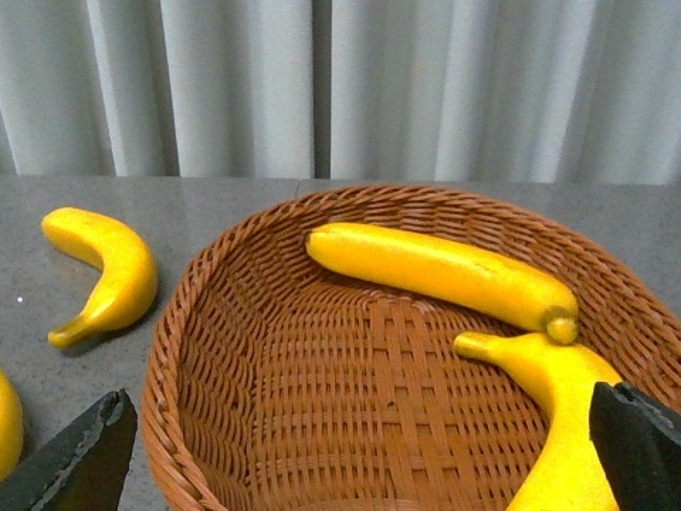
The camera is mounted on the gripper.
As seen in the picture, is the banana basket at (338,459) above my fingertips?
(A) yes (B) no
(B)
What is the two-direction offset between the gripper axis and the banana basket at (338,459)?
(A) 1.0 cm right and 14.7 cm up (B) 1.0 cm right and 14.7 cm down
(B)
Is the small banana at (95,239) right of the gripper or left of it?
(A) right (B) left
(B)
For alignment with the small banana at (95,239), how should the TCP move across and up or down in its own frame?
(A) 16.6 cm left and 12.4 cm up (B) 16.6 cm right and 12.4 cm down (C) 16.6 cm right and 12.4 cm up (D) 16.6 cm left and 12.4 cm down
(D)
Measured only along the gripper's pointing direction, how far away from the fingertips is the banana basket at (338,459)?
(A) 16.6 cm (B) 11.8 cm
(B)
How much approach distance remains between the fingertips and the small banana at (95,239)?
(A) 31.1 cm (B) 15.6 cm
(A)
